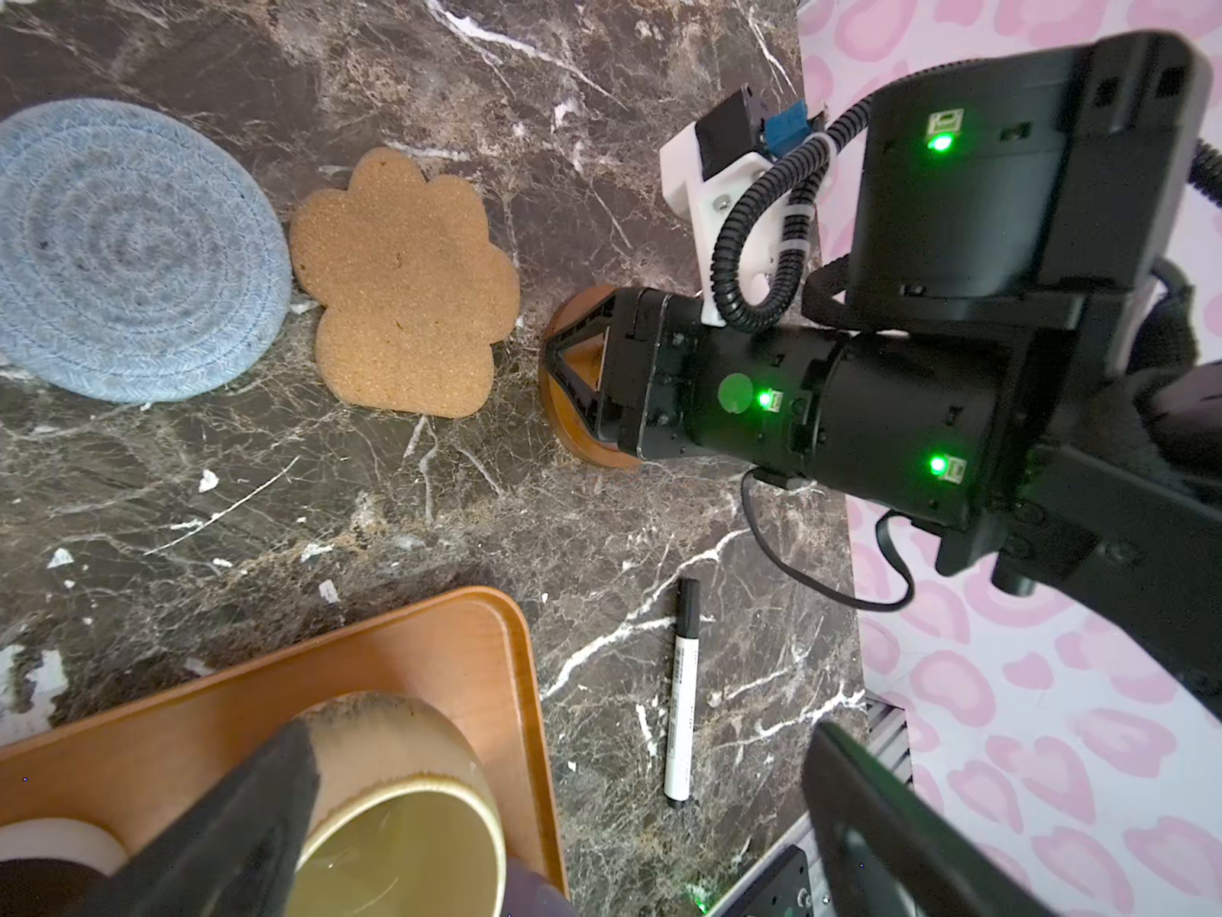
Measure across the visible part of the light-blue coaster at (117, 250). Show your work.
True span ≈ 10.8 cm
Edge pixels: (60, 385), (170, 118)
Apparent span = sqrt((170 - 60)^2 + (385 - 118)^2) = 289 px
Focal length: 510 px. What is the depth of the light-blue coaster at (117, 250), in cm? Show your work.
Depth = focal length * true span / apparent span = 510 * 10.8 / 289 = 19.1 cm
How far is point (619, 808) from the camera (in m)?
0.337
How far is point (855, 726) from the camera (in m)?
0.508
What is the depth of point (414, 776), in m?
0.172
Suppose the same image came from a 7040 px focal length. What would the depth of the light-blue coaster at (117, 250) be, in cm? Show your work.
Depth = focal length * true span / apparent span = 7040 * 10.8 / 289 = 263.1 cm
